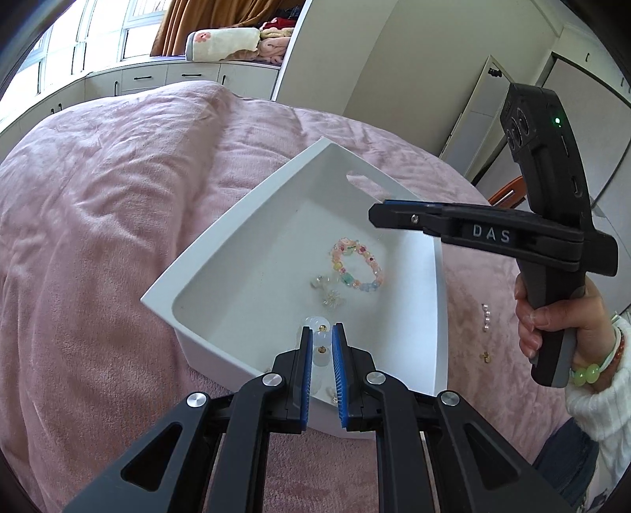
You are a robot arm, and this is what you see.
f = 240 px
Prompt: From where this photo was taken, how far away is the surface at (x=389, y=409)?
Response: 6.4 centimeters, roughly.

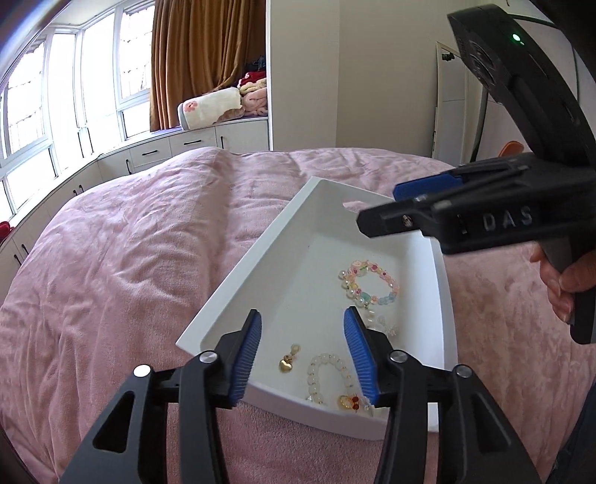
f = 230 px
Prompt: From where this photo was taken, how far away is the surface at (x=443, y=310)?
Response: 15.9 centimeters, roughly.

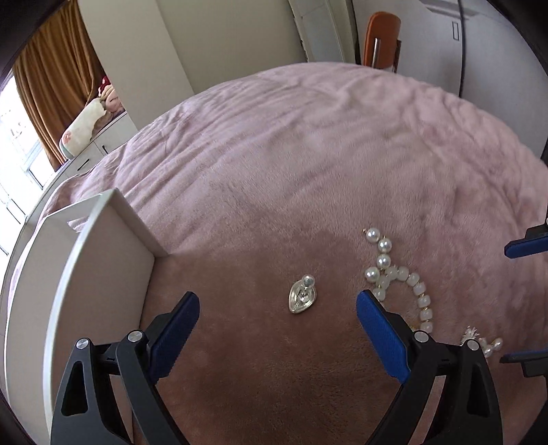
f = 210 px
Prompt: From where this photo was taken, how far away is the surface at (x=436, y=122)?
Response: 21.5 centimeters, roughly.

